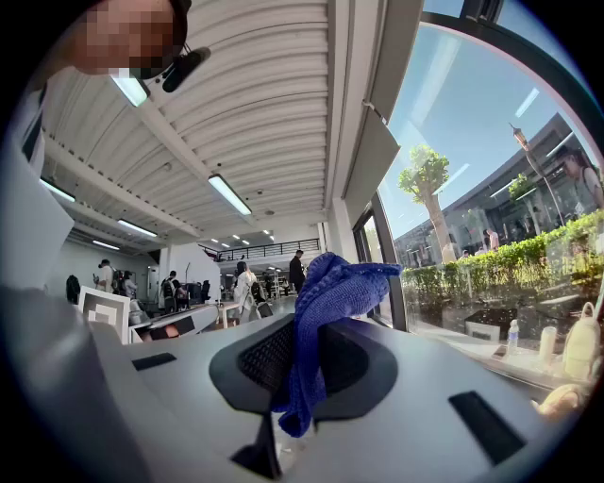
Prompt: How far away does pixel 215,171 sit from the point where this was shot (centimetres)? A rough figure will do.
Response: 198 cm

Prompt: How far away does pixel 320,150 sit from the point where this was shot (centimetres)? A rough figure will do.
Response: 197 cm

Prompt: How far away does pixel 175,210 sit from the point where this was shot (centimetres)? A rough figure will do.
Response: 267 cm

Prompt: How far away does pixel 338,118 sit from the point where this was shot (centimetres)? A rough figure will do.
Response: 129 cm

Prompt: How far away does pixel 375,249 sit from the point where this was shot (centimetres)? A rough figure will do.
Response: 201 cm

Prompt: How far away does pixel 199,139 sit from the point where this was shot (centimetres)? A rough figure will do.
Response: 138 cm

